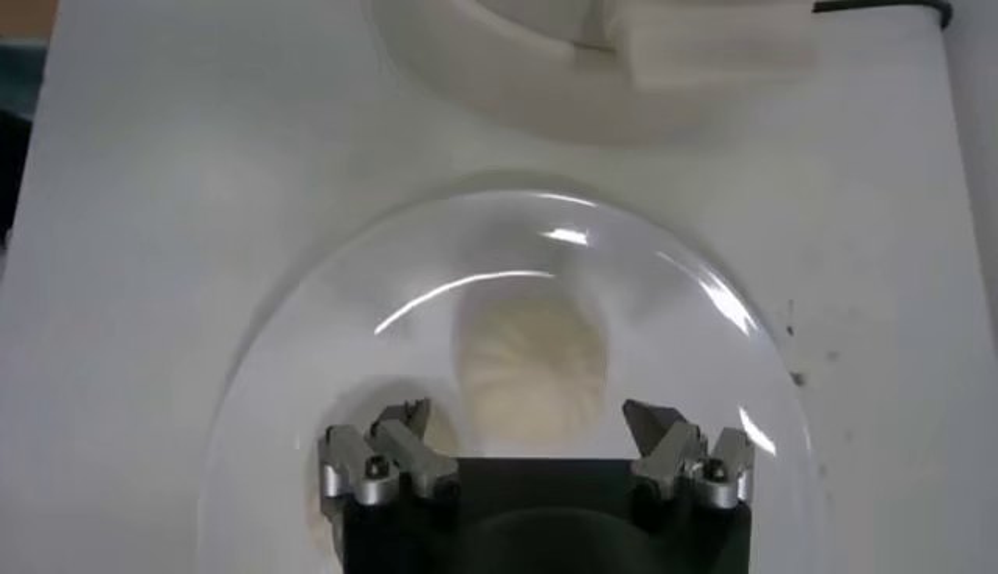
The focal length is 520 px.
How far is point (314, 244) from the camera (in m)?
0.290
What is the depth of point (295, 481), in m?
0.258
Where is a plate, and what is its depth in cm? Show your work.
Position in the image: (354, 342)
Opposite edges: (233, 382), (791, 382)
Apparent size = 791 - 233 = 558 px
True size ~ 30.6 cm
Distance = focal length * true size / apparent size = 520 * 30.6 / 558 = 28.5 cm
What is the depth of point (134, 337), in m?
0.268
